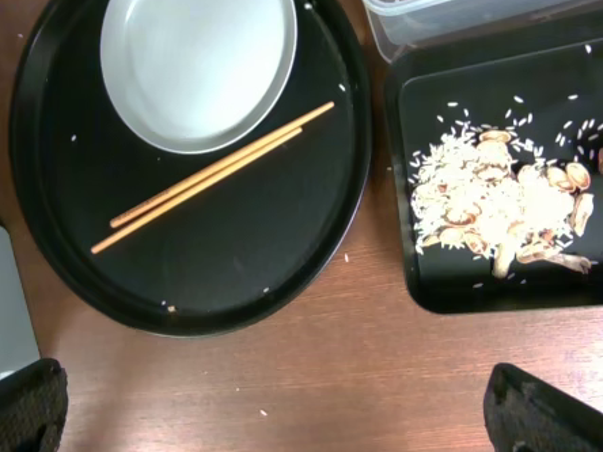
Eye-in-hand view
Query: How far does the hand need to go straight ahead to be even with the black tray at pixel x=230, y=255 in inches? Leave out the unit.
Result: 11.0
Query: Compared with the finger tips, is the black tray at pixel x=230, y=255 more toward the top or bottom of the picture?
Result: top
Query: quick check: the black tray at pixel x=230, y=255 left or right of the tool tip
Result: left
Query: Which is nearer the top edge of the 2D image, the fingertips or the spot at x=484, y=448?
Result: the fingertips
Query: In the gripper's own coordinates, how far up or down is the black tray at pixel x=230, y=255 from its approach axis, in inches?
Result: down: 4.8
